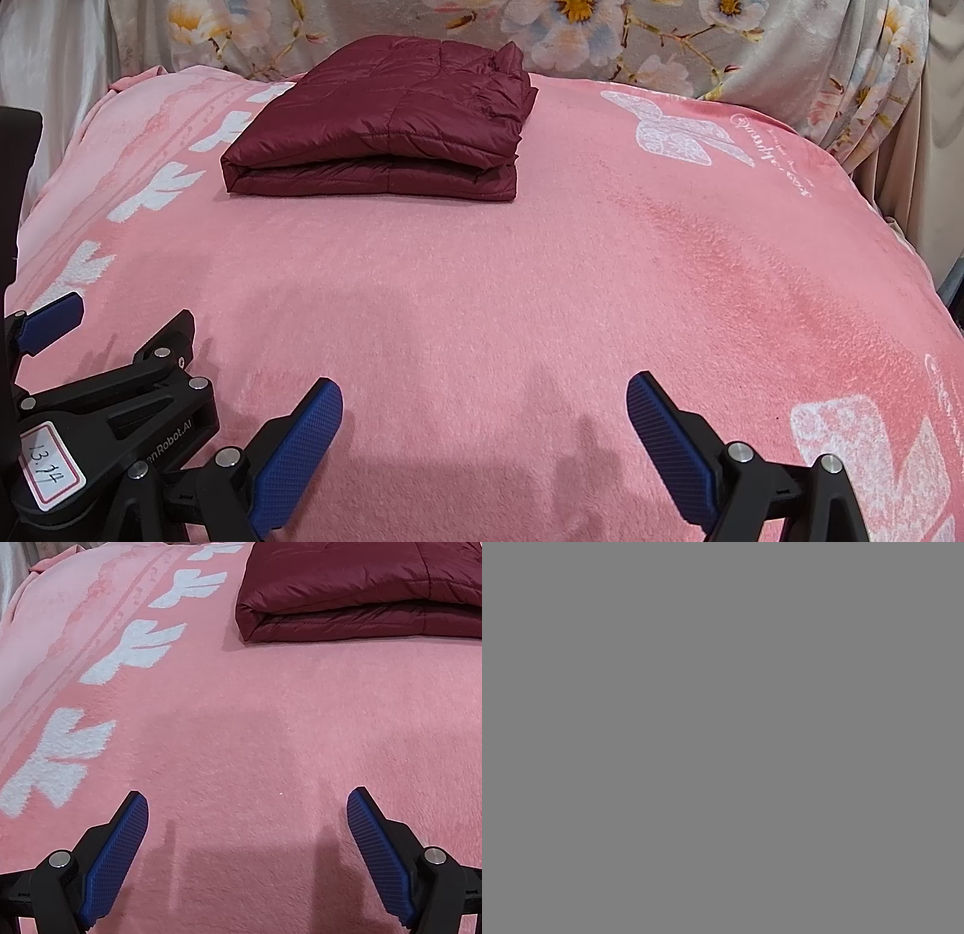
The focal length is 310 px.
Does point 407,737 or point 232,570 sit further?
point 232,570

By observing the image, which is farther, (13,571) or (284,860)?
(13,571)

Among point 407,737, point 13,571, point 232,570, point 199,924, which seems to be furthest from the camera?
point 13,571

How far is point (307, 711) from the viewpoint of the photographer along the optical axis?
0.616 ft

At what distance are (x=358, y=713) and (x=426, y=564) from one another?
0.440 feet

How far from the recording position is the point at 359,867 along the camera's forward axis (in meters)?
0.12

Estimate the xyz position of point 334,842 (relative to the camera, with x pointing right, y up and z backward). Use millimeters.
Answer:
(41, -48, -129)

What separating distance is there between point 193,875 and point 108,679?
21.0 centimetres

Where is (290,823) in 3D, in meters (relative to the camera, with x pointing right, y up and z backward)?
(0.023, -0.041, -0.141)

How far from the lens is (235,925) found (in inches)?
4.50

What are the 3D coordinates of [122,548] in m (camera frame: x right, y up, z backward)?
(-0.234, 0.360, -0.486)

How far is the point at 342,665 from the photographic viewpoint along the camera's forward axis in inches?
8.25

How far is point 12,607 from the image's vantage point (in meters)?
0.46

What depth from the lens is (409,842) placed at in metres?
0.08

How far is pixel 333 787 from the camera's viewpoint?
0.15m

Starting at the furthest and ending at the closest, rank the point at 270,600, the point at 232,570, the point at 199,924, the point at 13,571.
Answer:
the point at 13,571 > the point at 232,570 > the point at 270,600 > the point at 199,924

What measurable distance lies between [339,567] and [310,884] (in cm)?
21.5

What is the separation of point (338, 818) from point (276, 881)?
0.133 feet

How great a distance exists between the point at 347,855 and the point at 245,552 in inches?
18.54

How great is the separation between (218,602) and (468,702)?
29.3 centimetres

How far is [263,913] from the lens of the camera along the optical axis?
11.5cm

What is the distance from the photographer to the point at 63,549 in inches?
21.76
